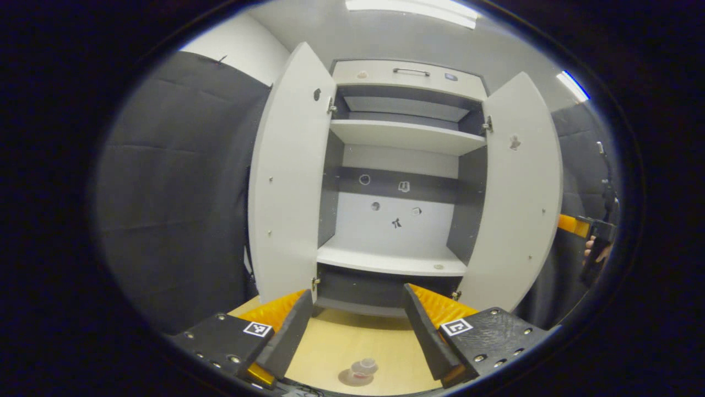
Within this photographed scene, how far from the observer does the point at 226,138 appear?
754 millimetres

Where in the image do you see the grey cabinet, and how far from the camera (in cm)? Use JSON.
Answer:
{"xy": [397, 187], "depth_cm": 70.0}

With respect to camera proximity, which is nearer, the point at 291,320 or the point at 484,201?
the point at 291,320

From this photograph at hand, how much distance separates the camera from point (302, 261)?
1.345 feet

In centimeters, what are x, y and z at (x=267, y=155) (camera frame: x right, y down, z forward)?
(-13.6, -8.4, 25.1)

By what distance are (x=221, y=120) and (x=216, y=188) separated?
44.5 cm

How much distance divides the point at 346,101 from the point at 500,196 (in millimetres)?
632

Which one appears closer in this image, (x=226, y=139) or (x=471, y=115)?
(x=471, y=115)

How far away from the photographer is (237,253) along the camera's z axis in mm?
853

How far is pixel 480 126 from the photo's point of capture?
0.423 metres

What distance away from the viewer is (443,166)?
65.4cm

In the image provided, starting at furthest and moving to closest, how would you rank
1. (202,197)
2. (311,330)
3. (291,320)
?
(202,197) → (311,330) → (291,320)

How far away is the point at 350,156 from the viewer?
0.717 m

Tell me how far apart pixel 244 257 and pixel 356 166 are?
0.917 m

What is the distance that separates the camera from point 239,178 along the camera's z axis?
34.80 inches

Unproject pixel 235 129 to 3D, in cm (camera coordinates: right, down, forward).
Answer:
(-69.8, -48.7, 79.9)

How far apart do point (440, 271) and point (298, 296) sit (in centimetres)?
47.7

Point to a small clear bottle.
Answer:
(362, 368)

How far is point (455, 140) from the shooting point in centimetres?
46.3
